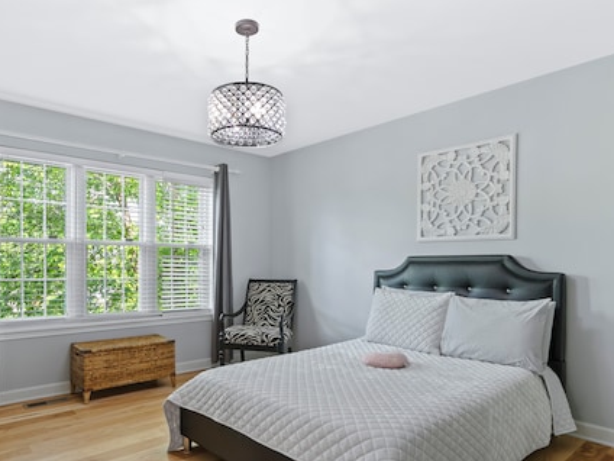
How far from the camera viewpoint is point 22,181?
347 cm

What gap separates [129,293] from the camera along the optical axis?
407 cm

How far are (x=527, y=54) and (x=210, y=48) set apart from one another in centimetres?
201

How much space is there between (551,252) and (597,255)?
0.26 meters

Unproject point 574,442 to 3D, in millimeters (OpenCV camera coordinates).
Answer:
(1718, 1391, 3005)

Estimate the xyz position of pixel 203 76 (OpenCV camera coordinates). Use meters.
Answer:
(-0.74, -1.08, 3.09)

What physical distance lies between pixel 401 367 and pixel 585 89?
2.22 m

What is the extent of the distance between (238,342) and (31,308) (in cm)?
187

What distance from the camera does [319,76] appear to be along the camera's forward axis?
3.19 meters

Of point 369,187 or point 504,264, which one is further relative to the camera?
point 369,187

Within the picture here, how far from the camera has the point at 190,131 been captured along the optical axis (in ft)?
14.1

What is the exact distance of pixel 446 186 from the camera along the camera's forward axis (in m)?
3.79

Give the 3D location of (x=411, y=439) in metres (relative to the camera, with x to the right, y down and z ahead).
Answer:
(0.41, 0.83, 1.74)

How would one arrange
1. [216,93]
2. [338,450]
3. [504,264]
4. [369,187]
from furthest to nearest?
[369,187]
[504,264]
[216,93]
[338,450]

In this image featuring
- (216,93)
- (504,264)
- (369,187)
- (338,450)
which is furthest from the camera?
(369,187)

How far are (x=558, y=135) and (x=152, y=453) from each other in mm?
3432

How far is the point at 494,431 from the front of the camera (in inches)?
85.6

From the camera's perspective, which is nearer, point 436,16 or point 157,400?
point 436,16

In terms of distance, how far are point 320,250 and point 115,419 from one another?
8.52ft

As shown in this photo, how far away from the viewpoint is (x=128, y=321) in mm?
3985

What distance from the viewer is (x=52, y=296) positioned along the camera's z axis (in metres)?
3.57

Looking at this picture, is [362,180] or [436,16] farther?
[362,180]

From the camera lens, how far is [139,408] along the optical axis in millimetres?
3294
